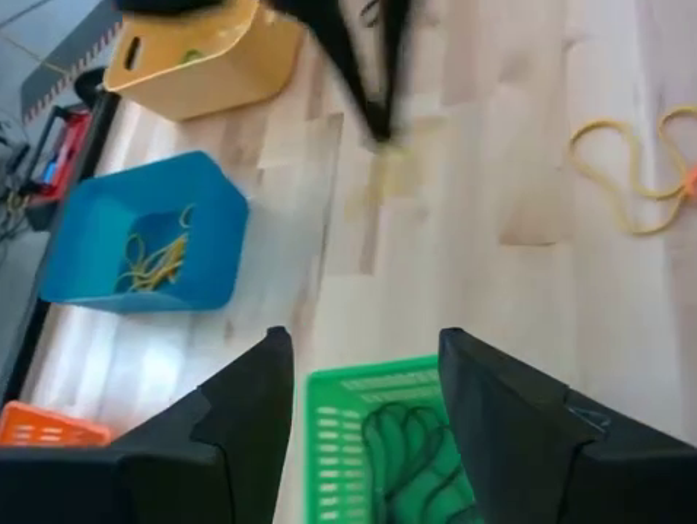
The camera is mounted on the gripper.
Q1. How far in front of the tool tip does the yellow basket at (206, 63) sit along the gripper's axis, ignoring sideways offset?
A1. About 14.1 in.

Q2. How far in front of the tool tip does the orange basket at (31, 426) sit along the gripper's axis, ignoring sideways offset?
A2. About 9.8 in.

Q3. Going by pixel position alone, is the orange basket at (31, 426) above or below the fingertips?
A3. Below.

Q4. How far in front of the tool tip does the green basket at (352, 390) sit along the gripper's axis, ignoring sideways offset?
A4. About 5.7 in.

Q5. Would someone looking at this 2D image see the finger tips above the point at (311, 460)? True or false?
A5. True.

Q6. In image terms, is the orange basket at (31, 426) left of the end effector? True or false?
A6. True.

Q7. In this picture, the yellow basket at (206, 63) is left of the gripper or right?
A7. Left.

